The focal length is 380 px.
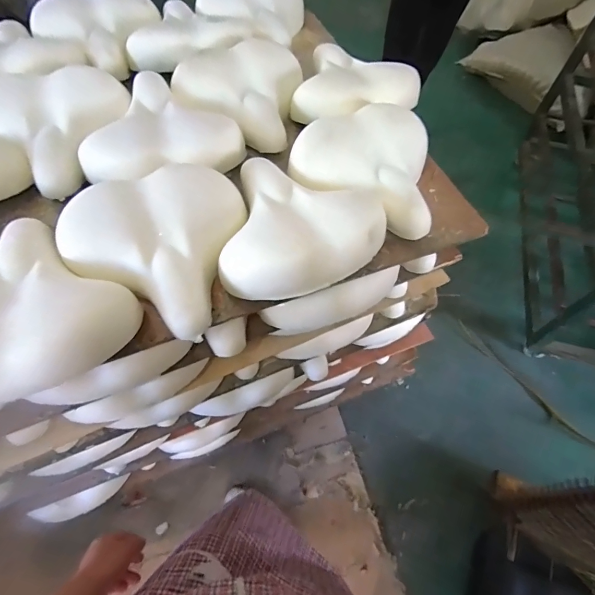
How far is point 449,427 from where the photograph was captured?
4.322 feet

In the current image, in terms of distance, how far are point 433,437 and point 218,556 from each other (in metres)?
0.919

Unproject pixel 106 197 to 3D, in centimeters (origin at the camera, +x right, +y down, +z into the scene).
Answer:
(-24.2, -12.8, 49.7)

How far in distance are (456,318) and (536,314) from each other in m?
0.273

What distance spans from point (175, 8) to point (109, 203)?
23.24 inches

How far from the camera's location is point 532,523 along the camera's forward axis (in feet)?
2.886

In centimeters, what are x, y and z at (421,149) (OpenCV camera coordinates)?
(21.2, -25.2, 64.5)

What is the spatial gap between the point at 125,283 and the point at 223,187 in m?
0.193

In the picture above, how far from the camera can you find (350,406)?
130.6cm

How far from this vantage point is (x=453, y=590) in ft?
3.442

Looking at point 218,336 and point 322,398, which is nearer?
point 218,336

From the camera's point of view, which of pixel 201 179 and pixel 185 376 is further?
pixel 185 376

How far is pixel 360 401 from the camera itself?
4.300 ft

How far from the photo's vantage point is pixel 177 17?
0.795 m

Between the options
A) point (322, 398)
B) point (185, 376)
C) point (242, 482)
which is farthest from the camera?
point (242, 482)

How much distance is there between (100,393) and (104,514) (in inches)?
32.18

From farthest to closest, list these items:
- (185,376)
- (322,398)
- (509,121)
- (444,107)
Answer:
(444,107) > (509,121) > (322,398) > (185,376)

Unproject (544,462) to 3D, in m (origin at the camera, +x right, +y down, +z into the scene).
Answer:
(0.777, 0.517, 1.173)

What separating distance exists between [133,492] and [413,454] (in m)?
0.878

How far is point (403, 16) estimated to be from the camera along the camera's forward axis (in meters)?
1.478

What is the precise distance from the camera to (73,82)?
624 millimetres

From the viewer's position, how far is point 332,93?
0.639 metres

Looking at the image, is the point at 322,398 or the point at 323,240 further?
the point at 322,398
